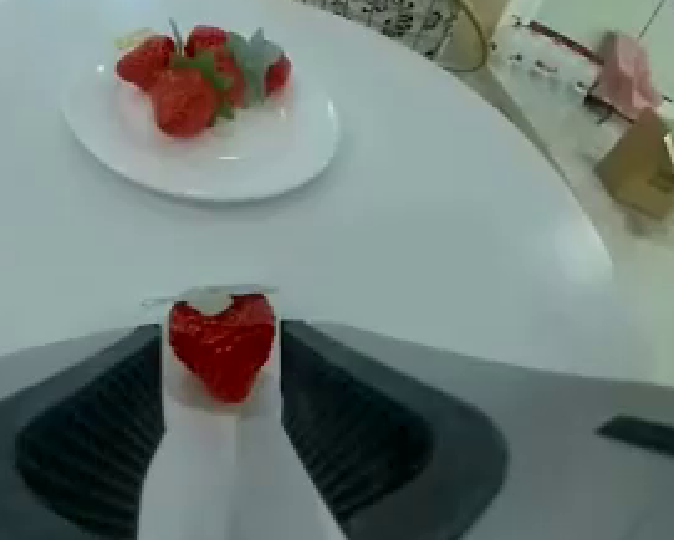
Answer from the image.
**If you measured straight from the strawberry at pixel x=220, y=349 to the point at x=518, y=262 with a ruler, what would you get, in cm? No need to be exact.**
18

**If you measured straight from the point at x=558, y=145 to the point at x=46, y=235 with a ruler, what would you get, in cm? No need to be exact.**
319

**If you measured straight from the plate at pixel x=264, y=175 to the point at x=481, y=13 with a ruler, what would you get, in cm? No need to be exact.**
371

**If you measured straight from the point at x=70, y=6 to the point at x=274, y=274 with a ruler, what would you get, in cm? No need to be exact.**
25

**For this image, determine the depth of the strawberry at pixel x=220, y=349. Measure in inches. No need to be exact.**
4

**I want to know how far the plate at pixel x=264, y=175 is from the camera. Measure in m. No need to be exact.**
0.16

